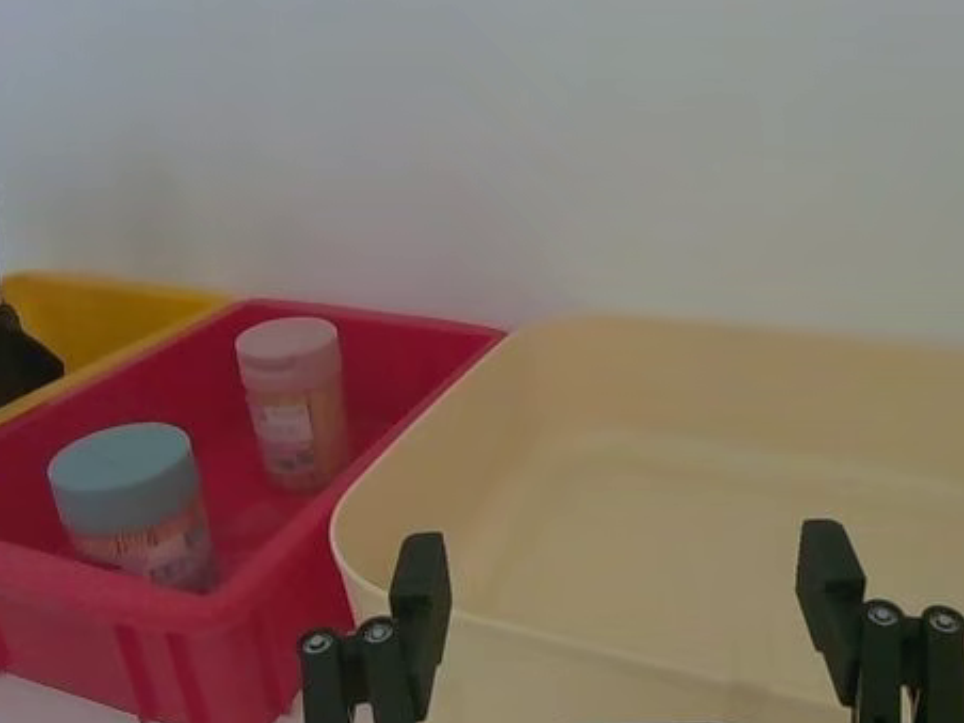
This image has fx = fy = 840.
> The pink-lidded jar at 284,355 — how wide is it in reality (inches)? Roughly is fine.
about 2in
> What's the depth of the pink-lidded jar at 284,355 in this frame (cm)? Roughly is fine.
about 40cm
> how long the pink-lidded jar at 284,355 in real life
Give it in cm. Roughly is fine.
about 9cm
